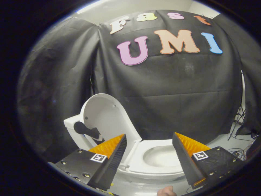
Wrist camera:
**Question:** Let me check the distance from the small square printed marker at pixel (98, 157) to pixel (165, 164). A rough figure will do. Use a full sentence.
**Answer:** The actual distance between the small square printed marker at pixel (98, 157) and pixel (165, 164) is close to 487 millimetres.

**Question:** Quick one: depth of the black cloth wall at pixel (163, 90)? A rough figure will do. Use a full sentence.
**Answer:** Measured from the camera, the black cloth wall at pixel (163, 90) is 650 millimetres away.

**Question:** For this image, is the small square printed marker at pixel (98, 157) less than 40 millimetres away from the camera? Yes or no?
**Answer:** No

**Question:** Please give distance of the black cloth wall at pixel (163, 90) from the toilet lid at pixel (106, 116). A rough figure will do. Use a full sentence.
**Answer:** Taking depth into account, the black cloth wall at pixel (163, 90) and the toilet lid at pixel (106, 116) are 469 millimetres apart.

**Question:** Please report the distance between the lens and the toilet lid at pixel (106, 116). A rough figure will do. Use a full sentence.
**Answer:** The estimated depth of the toilet lid at pixel (106, 116) from the camera is 439 millimetres.

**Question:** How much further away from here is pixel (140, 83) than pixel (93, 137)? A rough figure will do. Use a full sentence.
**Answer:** The depth gap between pixel (93, 137) and the farther pixel (140, 83) is 442 millimetres.

